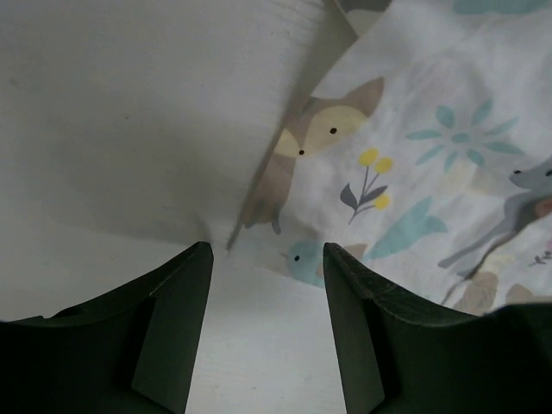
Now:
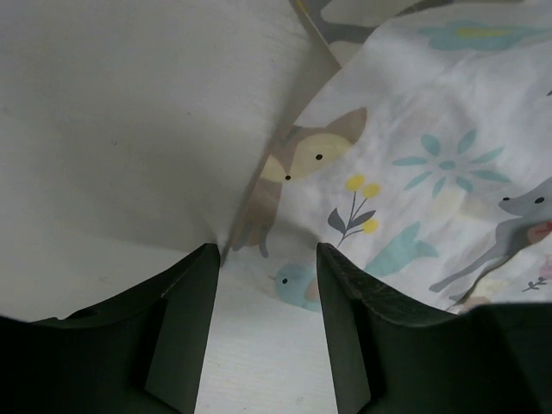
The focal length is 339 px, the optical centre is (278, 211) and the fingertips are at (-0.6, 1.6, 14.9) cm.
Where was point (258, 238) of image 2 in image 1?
[271, 215]
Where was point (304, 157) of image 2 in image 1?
[318, 131]
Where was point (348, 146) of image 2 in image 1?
[363, 119]
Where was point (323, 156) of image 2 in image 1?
[337, 130]
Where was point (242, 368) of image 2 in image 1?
[252, 348]
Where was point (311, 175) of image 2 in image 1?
[325, 150]
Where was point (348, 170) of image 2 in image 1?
[361, 144]
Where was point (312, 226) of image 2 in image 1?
[325, 202]
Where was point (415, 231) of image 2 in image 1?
[426, 206]
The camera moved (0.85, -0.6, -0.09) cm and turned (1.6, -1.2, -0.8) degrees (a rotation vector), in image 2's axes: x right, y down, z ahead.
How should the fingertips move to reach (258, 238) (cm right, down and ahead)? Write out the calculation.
Same point in image 1: (271, 215)
Lens distortion: small
Without the rotation = (271, 215) rotated by (-1.6, 1.2, 0.8) degrees = (278, 224)
Shift in x = 278 - 258 = 20 px
Pixels from centre = 278 - 278 = 0 px
Depth = (focal length * move right - pixels from centre * move ahead) / shift = (339 * 0.85 - 0 * (-0.09)) / 20 = (288.15 - 0) / 20 = 288.15 / 20 = 14.4 cm
Right of the camera = (x - centre x) * depth / focal length = (258 - 278) * 14.4 / 339 = -0.8 cm
Down from the camera = (y - centre y) * depth / focal length = (238 - 211) * 14.4 / 339 = 1.1 cm
Offset = (right, down, depth) - fingertips = (-0.8, 1.1, 14.4) - (-0.6, 1.6, 14.9) = (-0.2, -0.5, -0.5) cm
Is that point where the fingertips would close? yes
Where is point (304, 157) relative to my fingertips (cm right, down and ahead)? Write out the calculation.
Same point in image 1: (318, 131)
Lens distortion: small
Without the rotation = (318, 131) rotated by (-1.6, 1.2, 0.8) degrees = (326, 141)
Shift in x = 326 - 304 = 22 px
Pixels from centre = 326 - 278 = 48 px
Depth = (focal length * move right - pixels from centre * move ahead) / shift = (339 * 0.85 - 48 * (-0.09)) / 22 = (288.15 - (-4.32)) / 22 = 292.47 / 22 = 13.3 cm
Right of the camera = (x - centre x) * depth / focal length = (304 - 278) * 13.3 / 339 = 1.0 cm
Down from the camera = (y - centre y) * depth / focal length = (157 - 211) * 13.3 / 339 = -2.1 cm
Offset = (right, down, depth) - fingertips = (1.0, -2.1, 13.3) - (-0.6, 1.6, 14.9) = (1.6, -3.7, -1.6) cm
Is that point where the fingertips would close? no
